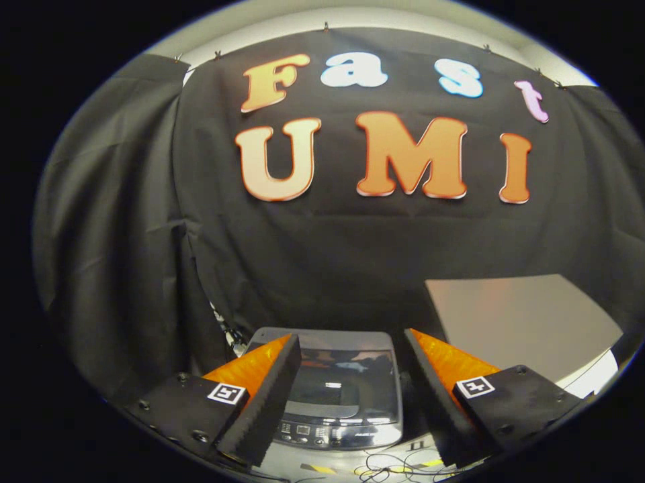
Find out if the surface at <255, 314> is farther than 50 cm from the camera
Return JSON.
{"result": true}
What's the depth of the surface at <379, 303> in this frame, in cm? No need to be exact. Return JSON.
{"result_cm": 80}
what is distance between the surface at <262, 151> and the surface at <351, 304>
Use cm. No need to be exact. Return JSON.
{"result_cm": 75}
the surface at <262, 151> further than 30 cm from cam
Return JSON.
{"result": true}
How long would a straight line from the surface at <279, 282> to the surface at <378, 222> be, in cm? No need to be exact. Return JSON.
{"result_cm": 48}
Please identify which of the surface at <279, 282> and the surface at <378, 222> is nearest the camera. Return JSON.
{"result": "surface at <378, 222>"}
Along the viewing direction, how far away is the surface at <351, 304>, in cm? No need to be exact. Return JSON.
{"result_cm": 82}
